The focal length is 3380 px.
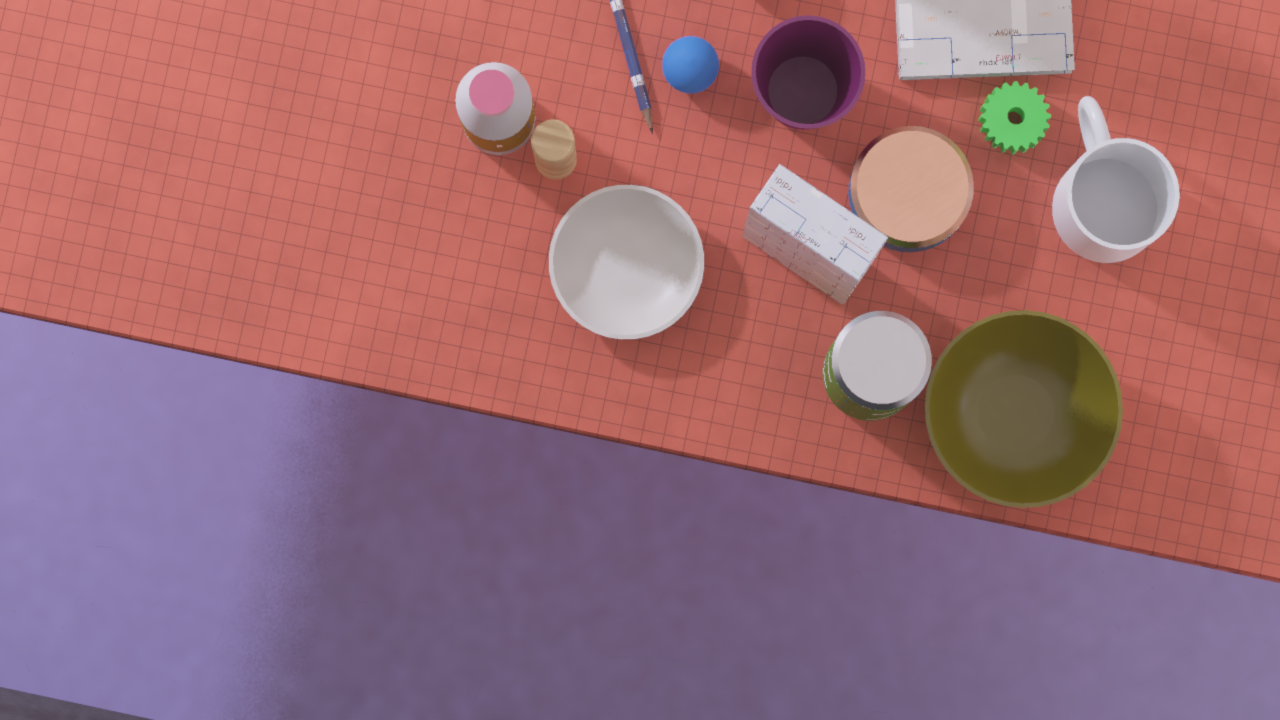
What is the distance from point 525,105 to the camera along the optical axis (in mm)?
2278

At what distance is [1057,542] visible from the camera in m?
3.058

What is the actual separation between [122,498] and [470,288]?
0.804m

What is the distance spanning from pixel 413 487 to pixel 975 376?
2.773 ft

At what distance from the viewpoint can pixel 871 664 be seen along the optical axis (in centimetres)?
304.9

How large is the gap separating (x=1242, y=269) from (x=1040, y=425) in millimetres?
180

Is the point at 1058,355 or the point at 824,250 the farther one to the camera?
the point at 1058,355

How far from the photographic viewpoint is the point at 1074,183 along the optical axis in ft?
7.742

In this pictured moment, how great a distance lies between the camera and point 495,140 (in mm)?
2295

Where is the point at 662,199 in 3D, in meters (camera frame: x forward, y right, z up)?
(2.339, 0.016, 0.111)

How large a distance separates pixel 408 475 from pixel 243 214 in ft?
2.406

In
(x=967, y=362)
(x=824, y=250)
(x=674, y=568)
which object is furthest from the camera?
(x=674, y=568)

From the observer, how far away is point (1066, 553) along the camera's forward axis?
3057 millimetres

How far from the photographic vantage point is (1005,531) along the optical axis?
305.9cm

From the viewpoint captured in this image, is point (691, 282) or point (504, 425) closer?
point (691, 282)

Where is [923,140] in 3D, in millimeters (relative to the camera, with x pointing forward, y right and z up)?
(2331, 195, 151)

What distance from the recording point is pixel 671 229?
7.715ft
